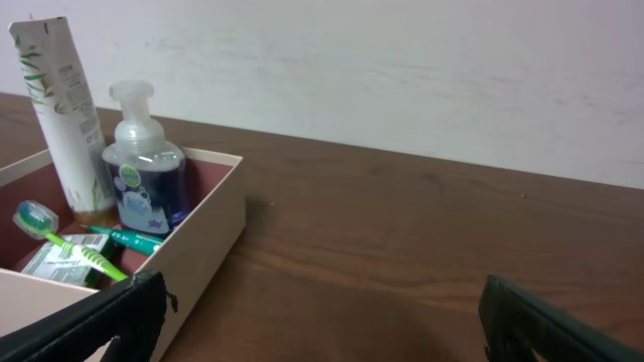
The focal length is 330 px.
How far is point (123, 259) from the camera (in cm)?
31.7
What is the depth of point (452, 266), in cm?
35.6
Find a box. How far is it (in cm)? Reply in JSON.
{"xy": [191, 254], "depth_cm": 26.1}
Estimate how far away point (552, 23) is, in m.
0.456
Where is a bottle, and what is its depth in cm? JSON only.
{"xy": [144, 159], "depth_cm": 29.3}
